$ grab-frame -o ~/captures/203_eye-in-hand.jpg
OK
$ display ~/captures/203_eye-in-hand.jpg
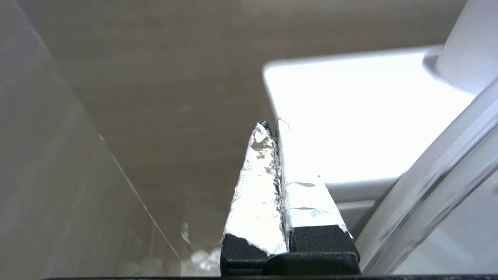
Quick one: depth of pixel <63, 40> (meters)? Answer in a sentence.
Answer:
The range from the camera to pixel <63, 40> is 0.380 meters.
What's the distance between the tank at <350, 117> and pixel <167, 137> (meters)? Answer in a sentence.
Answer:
Measured point to point, the tank at <350, 117> and pixel <167, 137> are 0.408 meters apart.
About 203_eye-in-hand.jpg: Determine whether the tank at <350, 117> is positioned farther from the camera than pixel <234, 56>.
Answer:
no
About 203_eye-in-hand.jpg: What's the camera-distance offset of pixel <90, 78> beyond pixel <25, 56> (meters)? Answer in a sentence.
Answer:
The difference in camera distance, pixel <90, 78> minus pixel <25, 56>, is 0.082 meters.
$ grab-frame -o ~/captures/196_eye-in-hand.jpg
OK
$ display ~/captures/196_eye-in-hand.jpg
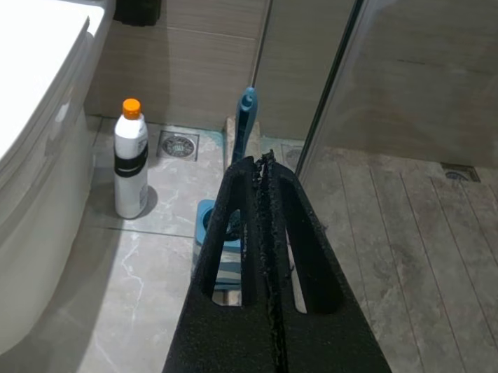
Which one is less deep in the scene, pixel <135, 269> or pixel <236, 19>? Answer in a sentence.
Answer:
The nearer to the camera, of pixel <135, 269> and pixel <236, 19>, is pixel <135, 269>.
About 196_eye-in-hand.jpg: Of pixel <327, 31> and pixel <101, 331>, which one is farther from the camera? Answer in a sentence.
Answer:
Comparing pixel <327, 31> and pixel <101, 331>, the more distant object is pixel <327, 31>.
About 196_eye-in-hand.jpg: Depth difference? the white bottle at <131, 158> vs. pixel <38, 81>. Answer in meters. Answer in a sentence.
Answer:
Depth-wise, the white bottle at <131, 158> exceeds pixel <38, 81> by 0.234 meters.
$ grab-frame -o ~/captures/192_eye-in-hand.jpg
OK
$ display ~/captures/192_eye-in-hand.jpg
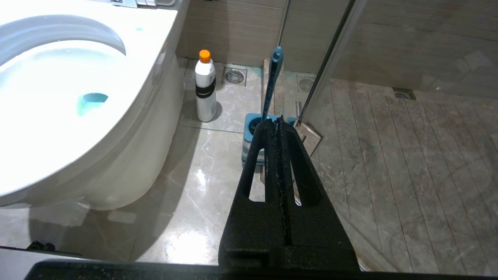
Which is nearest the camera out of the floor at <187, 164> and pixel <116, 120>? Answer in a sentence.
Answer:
The nearer to the camera, of the floor at <187, 164> and pixel <116, 120>, is pixel <116, 120>.
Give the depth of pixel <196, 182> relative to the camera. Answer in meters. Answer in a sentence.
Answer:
The camera's distance to pixel <196, 182> comes out to 0.725 meters.
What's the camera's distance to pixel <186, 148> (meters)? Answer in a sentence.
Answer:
The z-distance from the camera to pixel <186, 148> is 0.781 meters.
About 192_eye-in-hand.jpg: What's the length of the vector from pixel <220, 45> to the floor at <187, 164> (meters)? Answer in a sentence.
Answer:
Measured in 3D, the distance from pixel <220, 45> to the floor at <187, 164> is 0.481 meters.
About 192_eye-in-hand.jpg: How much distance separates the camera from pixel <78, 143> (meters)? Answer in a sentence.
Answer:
Looking through the camera, pixel <78, 143> is about 0.356 meters away.
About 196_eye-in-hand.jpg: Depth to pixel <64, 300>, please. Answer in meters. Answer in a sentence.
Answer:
The picture puts pixel <64, 300> at a depth of 0.729 meters.
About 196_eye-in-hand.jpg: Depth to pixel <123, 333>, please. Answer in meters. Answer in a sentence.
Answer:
The camera is separated from pixel <123, 333> by 0.716 meters.
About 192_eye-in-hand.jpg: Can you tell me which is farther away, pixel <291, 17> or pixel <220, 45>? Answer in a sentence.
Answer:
Between pixel <291, 17> and pixel <220, 45>, the greater distance from the camera belongs to pixel <220, 45>.
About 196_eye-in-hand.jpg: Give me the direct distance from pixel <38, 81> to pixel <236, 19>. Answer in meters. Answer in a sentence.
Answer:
Going straight from pixel <38, 81> to pixel <236, 19> covers 0.528 meters.
